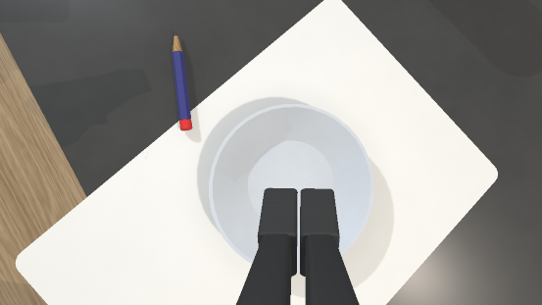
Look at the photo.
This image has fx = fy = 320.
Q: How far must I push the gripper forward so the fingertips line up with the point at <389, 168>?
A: About 7.0 inches.
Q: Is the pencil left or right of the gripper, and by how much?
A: 4.2 inches left.
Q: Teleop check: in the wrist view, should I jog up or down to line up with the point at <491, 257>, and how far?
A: Approximately 7.8 inches down.
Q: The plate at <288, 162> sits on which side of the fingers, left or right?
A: I'm going with left.
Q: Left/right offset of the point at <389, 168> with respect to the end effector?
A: About 3.5 inches right.
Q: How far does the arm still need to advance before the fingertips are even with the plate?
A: 6.6 inches ahead.
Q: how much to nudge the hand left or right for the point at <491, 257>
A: 7.5 inches right, roughly.
